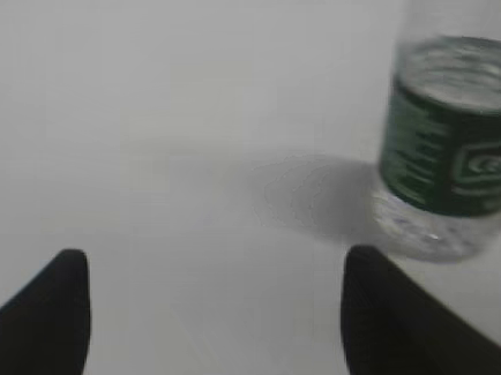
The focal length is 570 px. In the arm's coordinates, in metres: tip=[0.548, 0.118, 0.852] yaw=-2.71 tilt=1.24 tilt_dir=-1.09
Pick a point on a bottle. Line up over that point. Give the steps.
Bottle: at (465, 112)
Going straight down, the gripper lands: below the image
Error right in the image ≈ 0.084 m
Error up in the image ≈ 0.086 m
Image right, in the arm's axes = (cos(yaw), sin(yaw)) = (cos(-2.71), sin(-2.71)) = (-0.908, -0.418)
Image up, in the arm's axes = (-sin(yaw), cos(yaw)) = (0.418, -0.908)
Move = error right * image right + error up * image up = 0.084 * (-0.908, -0.418) + 0.086 * (0.418, -0.908) = (-0.040, -0.113) m
New position = tip + move = (0.548, 0.118) + (-0.040, -0.113) = (0.508, 0.005) m
Length of the move = sqrt((-0.040)^2 + (-0.113)^2) = 0.120 m
Lined up before moving (within 0.02 m)? 0.120 >= 0.02, so no
